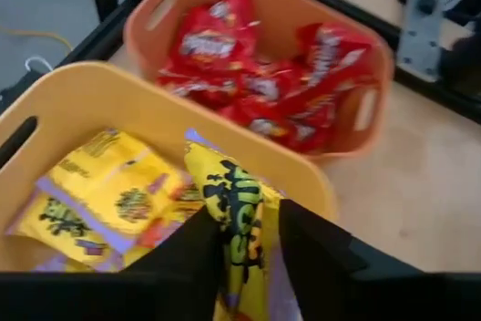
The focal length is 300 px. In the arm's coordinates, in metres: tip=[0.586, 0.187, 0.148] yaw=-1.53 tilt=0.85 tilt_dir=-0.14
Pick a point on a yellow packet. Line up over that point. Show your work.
Yellow packet: pixel (241, 220)
Going straight down, the gripper lands at: (257, 211)
Error right in the image ~ -0.010 m
Error up in the image ~ -0.010 m
Image right, in the arm's axes = (cos(yaw), sin(yaw)) = (cos(-1.53), sin(-1.53)) = (0.041, -0.999)
Image up, in the arm's axes = (-sin(yaw), cos(yaw)) = (0.999, 0.041)
Move = error right * image right + error up * image up = -0.010 * (0.041, -0.999) + (-0.010) * (0.999, 0.041) = (-0.010, 0.010) m
New position = tip + move = (0.586, 0.187) + (-0.010, 0.010) = (0.576, 0.197) m
Length of the move = sqrt((-0.010)**2 + 0.010**2) = 0.014 m
Lined up already (within 0.02 m)? 0.014 < 0.02, so yes
